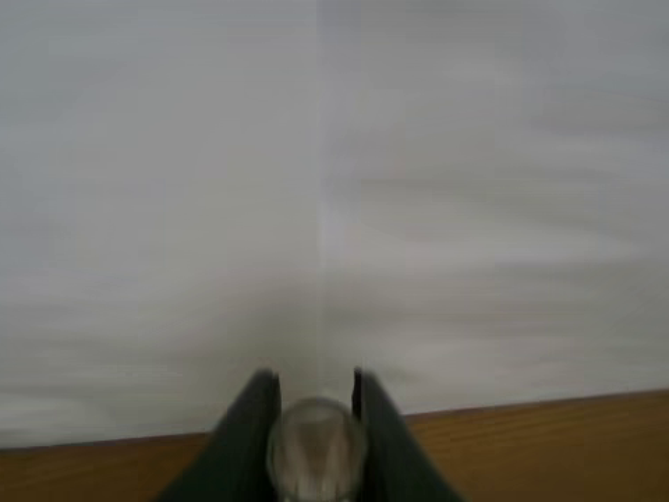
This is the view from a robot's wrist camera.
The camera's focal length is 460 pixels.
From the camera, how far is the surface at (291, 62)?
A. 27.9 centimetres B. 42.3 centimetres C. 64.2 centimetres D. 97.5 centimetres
A.
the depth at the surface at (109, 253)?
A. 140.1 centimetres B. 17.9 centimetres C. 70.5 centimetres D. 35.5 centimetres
D.
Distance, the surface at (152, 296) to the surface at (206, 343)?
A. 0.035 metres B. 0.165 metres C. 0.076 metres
C.
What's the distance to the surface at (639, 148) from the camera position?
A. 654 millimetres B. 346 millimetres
B.
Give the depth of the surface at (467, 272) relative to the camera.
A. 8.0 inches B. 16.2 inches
B.
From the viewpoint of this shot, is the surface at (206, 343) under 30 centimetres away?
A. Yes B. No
B.
